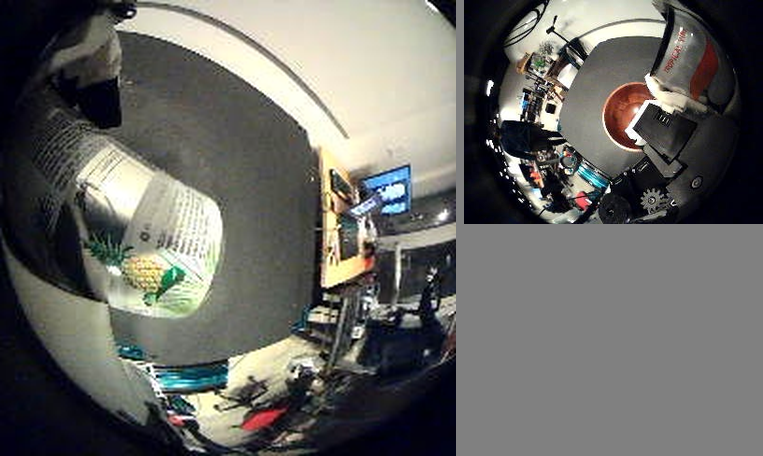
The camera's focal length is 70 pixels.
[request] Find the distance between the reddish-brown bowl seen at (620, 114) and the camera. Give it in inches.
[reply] 9.6 in
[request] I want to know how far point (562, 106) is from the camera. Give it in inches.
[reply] 17.6 in
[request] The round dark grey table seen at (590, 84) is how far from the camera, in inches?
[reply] 15.5 in
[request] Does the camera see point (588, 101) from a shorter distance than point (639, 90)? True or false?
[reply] false
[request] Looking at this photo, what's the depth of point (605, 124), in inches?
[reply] 7.7 in
